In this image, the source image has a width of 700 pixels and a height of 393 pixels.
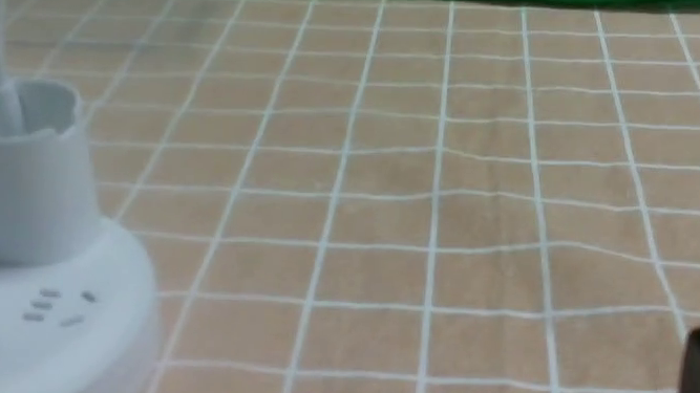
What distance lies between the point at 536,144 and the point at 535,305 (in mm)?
126

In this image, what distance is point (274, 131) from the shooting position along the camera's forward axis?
1.643 feet

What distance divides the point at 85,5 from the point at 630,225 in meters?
0.407

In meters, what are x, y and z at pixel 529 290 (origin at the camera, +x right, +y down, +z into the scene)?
(0.073, 0.038, 0.386)

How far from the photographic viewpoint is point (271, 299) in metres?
0.388

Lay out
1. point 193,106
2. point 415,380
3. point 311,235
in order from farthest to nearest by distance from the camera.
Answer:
point 193,106 → point 311,235 → point 415,380

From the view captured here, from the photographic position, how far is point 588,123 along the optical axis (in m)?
0.499

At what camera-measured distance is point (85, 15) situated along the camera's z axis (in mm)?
640

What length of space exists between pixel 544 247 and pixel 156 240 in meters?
0.169

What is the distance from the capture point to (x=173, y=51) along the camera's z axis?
1.928 ft

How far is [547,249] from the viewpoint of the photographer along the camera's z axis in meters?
0.409

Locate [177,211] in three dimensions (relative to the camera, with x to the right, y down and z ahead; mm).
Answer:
(-79, 7, 443)

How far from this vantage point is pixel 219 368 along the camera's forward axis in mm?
356

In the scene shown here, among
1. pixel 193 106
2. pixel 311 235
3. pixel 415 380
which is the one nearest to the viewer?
pixel 415 380

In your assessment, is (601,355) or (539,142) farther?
(539,142)

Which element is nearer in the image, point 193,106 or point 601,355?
point 601,355

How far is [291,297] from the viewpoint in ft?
1.276

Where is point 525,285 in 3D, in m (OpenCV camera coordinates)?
(0.072, 0.037, 0.390)

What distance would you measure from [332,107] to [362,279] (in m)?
0.151

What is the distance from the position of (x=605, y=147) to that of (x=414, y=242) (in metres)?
0.127

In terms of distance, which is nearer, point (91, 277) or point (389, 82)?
point (91, 277)

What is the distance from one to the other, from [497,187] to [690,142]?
0.110m

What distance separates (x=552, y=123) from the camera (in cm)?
50.1
